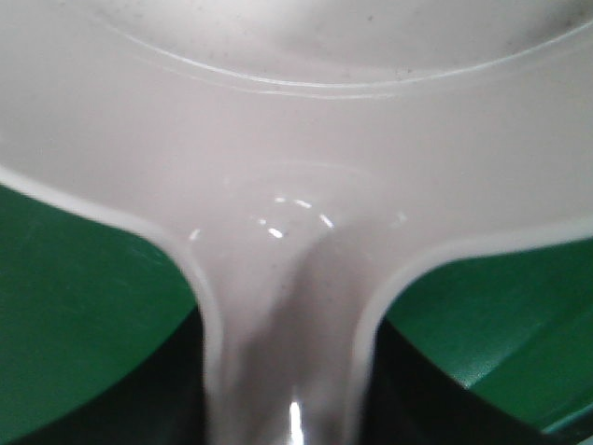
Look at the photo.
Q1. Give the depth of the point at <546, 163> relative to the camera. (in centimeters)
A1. I'd say 10.3 centimeters.

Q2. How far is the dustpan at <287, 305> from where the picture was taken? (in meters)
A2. 0.101 meters or so.

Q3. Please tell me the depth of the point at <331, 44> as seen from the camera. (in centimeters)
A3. About 11.1 centimeters.

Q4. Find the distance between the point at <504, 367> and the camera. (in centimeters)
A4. Roughly 19.3 centimeters.

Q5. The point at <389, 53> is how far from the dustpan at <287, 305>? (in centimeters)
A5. I get 6.5 centimeters.

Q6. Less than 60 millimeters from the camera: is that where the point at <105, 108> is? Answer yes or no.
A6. no

